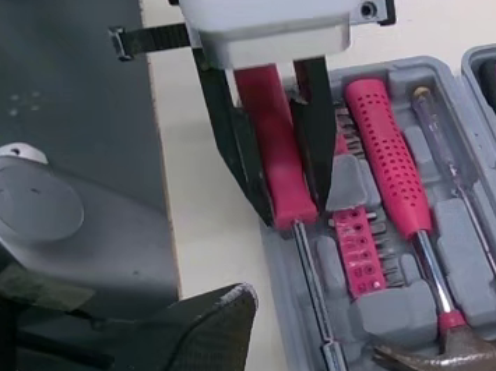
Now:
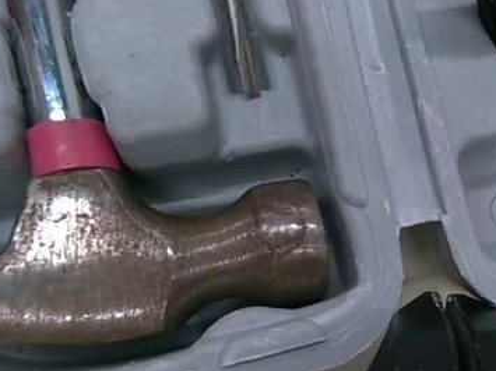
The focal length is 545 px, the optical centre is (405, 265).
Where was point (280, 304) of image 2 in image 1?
out of view
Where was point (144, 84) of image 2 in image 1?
[473, 297]
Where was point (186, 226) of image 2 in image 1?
out of view
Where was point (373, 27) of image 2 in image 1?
out of view
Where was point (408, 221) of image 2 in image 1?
out of view
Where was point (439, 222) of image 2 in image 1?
out of view
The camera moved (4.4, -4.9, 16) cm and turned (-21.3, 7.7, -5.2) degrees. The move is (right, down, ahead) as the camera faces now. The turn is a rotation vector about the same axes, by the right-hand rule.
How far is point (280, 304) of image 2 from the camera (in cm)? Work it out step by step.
Same point in image 1: out of view, so can't triangulate
Depth ≈ 9.0 cm
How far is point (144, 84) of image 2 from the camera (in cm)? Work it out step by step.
Same point in image 1: (473, 297)
Lens distortion: small
Without the rotation = (473, 297) rotated by (21.3, -7.7, 5.2) degrees = (406, 92)
Shift in x = 406 - 144 = 262 px
Pixels from centre = 406 - 405 = 1 px
Depth = (focal length * move right - pixels from centre * move ahead) / shift = (545 * 4.4 - 1 * 16) / 262 = (2398 - 16) / 262 = 2382 / 262 = 9.1 cm
